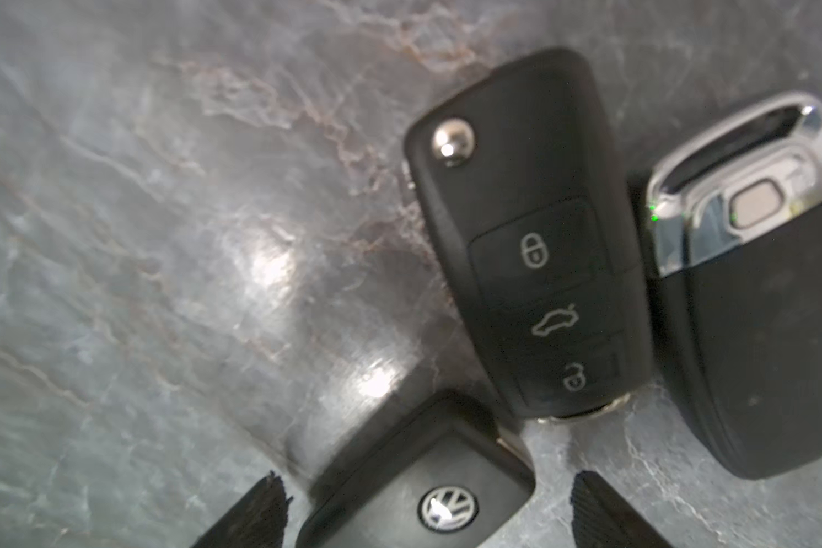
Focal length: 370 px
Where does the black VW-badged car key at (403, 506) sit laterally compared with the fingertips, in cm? It comes to 0.6 centimeters to the left.
